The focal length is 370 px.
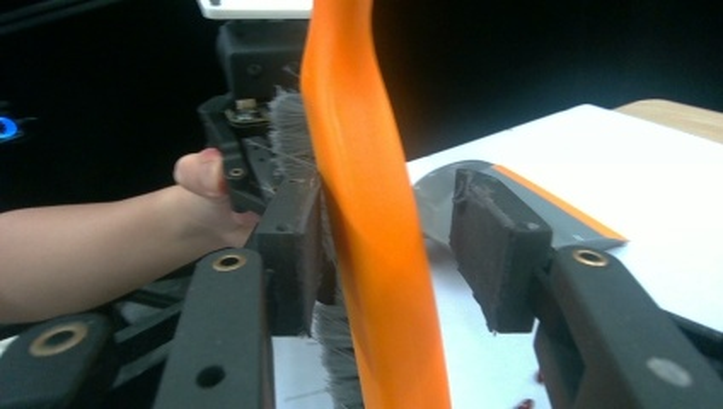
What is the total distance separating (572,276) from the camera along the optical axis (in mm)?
65

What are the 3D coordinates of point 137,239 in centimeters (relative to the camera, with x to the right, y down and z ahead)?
(-18.8, 2.8, 31.0)

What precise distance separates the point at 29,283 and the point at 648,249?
20.17 inches

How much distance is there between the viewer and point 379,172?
0.08 metres

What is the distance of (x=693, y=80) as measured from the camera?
1.06 m

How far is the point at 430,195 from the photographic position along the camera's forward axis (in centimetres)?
40.4

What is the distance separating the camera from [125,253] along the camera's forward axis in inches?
12.36

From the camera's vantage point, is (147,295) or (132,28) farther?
(147,295)

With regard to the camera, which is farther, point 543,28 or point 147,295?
point 147,295

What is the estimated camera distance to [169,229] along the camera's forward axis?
0.993 ft

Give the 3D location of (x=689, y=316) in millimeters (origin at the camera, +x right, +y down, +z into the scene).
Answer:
(209, 70, 233)

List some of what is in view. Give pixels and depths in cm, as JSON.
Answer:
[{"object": "orange handle", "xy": [367, 171], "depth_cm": 8.4}]

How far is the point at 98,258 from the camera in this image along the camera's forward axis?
0.31 metres

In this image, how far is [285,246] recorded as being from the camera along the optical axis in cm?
7.3

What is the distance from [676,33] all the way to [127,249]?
1413 millimetres

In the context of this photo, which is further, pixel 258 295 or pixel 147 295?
pixel 147 295

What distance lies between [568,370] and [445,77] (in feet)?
3.34

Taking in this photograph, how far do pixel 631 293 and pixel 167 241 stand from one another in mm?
323
